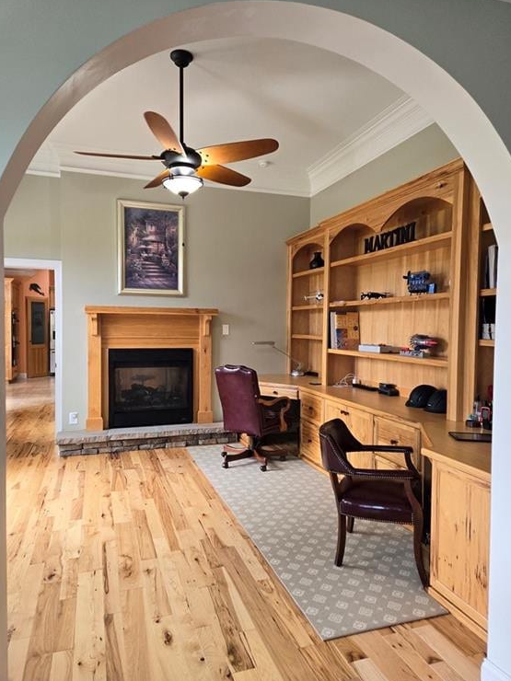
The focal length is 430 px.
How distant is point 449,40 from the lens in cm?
147

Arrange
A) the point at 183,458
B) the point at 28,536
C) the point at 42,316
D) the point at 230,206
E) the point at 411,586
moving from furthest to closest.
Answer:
the point at 42,316
the point at 230,206
the point at 183,458
the point at 28,536
the point at 411,586

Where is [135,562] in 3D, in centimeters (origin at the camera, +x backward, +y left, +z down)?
(-254, 70, 130)

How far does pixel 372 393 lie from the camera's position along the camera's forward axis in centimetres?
407

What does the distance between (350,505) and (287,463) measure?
6.88ft

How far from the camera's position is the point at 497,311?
1.64 meters

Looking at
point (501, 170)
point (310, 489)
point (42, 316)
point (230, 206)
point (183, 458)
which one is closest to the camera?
point (501, 170)

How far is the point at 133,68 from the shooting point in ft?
10.5

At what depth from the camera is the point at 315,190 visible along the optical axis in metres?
5.62

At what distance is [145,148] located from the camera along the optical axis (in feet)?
15.5

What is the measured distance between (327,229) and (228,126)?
140 cm

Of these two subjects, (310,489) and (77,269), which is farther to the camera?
(77,269)

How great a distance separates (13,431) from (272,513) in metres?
4.18

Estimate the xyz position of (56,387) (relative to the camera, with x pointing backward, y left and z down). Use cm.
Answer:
(-492, 226, 54)

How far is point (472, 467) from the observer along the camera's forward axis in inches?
77.1

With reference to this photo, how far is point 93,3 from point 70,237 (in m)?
4.00

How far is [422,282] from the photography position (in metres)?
3.48

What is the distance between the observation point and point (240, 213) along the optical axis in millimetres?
5505

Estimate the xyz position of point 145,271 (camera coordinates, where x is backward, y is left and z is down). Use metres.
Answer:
(-5.13, 1.30, -0.82)

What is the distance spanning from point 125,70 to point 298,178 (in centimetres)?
278

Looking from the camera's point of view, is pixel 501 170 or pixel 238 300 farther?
pixel 238 300

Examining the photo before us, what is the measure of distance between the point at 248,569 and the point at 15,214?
437 cm

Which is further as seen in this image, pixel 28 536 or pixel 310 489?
pixel 310 489
